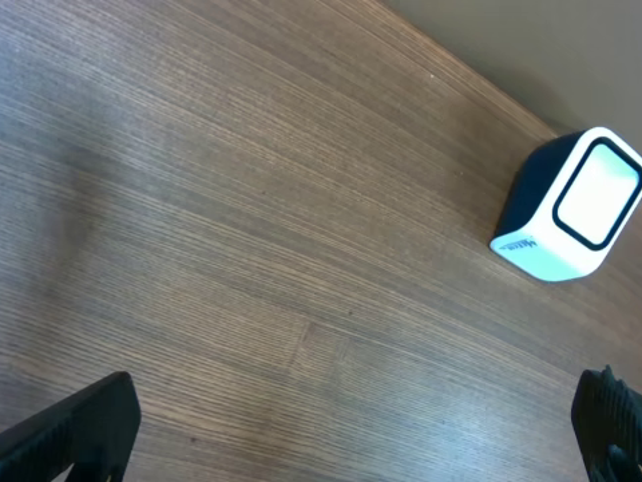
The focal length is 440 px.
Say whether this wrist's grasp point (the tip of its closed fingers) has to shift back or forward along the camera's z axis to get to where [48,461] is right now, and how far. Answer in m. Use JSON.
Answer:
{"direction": "back", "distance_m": 0.022}

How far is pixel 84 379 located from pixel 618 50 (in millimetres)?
467

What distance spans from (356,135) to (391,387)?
21.3cm

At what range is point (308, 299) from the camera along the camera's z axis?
1.115ft

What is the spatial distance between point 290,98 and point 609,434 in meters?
0.322

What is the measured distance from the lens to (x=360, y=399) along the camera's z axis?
13.62 inches

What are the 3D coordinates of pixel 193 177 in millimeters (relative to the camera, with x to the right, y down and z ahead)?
(-91, -46, 321)

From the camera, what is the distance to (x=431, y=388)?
0.368 meters

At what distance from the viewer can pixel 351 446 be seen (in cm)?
34.0

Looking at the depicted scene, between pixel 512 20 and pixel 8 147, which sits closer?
pixel 8 147

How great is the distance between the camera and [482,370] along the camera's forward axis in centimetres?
38.7

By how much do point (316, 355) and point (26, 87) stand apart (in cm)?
26.7

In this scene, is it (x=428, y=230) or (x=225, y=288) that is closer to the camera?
(x=225, y=288)

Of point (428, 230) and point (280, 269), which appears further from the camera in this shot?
point (428, 230)

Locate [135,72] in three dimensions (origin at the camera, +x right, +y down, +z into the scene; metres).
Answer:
(-0.130, -0.118, 0.316)

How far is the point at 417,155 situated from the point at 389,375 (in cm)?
19.3

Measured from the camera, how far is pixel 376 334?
1.167 ft

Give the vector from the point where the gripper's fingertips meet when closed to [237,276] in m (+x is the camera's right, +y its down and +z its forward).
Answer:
(-0.068, -0.008, 0.230)

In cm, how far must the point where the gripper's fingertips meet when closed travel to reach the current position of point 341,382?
26.0

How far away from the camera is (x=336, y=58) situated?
0.368m

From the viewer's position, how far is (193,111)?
32.6 cm

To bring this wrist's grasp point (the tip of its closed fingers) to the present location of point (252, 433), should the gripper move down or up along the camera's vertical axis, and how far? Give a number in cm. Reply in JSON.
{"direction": "down", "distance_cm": 10.5}

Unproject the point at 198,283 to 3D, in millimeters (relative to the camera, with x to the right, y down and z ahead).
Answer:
(-86, 30, 315)

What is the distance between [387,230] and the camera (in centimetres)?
36.8

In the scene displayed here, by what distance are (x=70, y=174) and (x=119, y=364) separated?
0.421 ft
